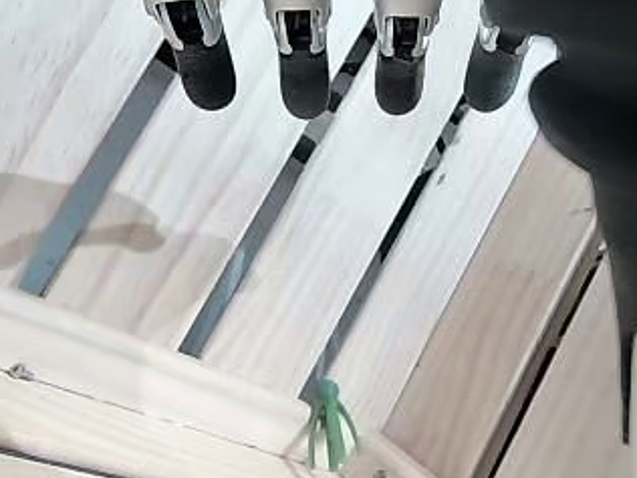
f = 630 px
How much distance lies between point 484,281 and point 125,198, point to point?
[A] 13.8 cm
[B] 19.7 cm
B

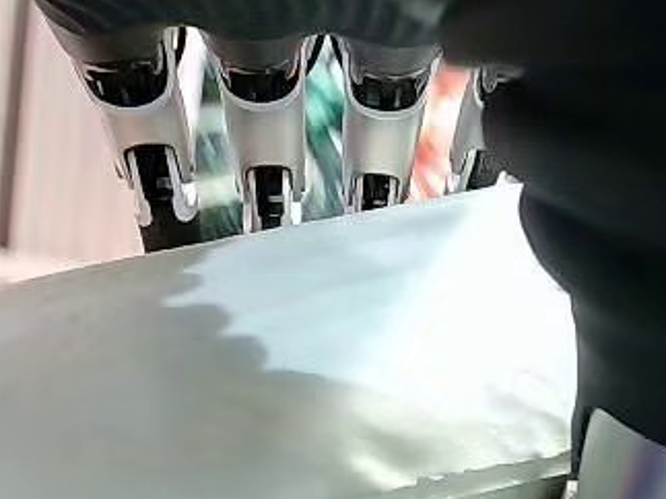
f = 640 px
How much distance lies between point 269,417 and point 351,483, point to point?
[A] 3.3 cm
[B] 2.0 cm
B

